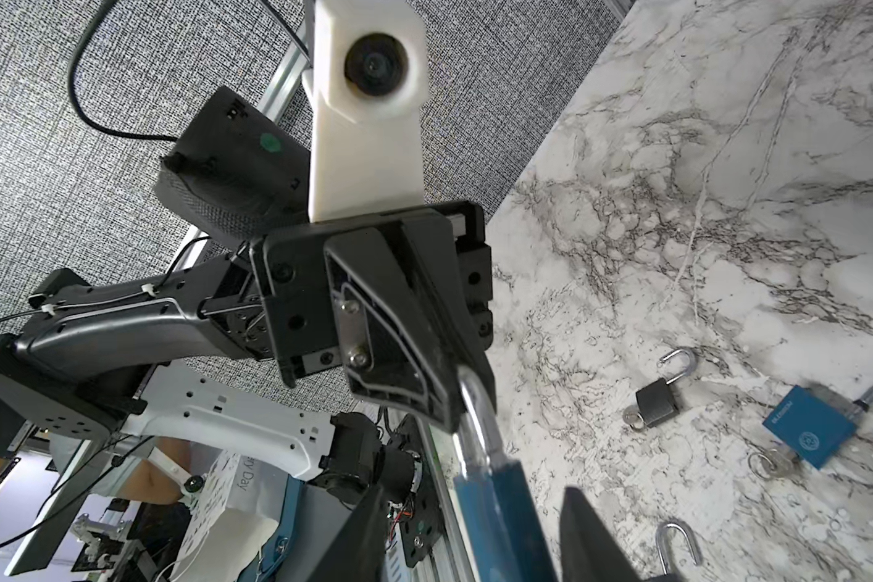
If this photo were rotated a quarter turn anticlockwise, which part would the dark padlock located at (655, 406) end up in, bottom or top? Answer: top
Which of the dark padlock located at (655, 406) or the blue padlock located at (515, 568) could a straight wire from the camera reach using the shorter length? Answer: the blue padlock
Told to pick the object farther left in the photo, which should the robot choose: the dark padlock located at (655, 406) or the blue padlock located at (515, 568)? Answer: the blue padlock
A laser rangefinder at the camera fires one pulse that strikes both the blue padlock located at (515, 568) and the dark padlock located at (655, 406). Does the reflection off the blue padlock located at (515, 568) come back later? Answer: no
